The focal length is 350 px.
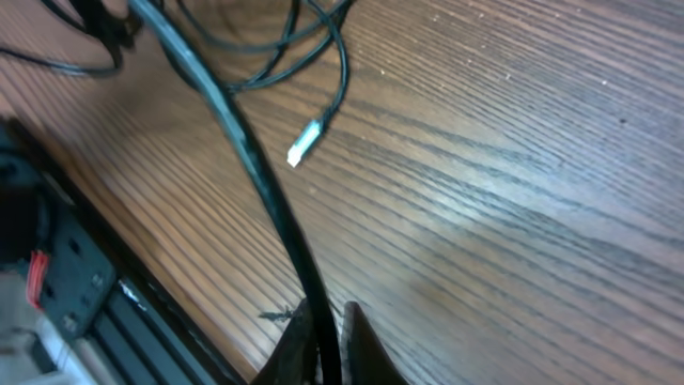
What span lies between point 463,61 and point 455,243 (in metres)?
0.100

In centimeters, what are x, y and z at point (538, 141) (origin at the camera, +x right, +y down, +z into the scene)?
(10.0, -2.5, 17.4)

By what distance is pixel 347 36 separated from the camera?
0.723 ft

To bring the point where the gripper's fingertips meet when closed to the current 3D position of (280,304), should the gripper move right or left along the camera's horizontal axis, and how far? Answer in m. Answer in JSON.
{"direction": "left", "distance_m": 0.037}

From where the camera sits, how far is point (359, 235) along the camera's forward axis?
203 mm

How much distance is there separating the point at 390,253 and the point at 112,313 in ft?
0.659

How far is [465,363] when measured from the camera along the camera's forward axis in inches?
6.88

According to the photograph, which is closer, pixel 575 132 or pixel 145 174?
pixel 575 132

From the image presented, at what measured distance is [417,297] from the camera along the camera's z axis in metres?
0.187

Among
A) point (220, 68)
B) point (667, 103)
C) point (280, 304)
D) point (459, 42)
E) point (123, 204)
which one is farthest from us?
point (123, 204)

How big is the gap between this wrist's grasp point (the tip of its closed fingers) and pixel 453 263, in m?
0.106

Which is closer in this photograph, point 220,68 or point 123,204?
point 220,68

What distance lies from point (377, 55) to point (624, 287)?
0.174 metres

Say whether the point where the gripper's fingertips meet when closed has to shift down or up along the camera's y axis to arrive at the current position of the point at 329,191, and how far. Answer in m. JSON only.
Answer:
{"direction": "up", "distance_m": 0.034}

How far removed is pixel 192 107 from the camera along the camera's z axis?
262 millimetres

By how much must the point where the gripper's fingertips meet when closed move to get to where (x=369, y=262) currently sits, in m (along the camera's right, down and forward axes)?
(0.017, 0.006, 0.104)

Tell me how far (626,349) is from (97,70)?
419 mm

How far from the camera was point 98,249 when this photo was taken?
0.246 m

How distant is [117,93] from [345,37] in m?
0.210

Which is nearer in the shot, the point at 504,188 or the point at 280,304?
the point at 504,188

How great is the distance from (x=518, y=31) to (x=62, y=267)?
0.341m

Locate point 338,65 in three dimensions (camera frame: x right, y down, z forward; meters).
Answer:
(-0.001, -0.079, 0.220)

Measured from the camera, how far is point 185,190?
25.5 cm

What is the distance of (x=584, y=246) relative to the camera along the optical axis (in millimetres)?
162

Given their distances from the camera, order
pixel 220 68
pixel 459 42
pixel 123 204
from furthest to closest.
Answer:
pixel 123 204 > pixel 220 68 > pixel 459 42

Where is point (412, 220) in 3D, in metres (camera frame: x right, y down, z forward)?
(0.040, 0.017, 0.193)

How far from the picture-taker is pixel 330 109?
218mm
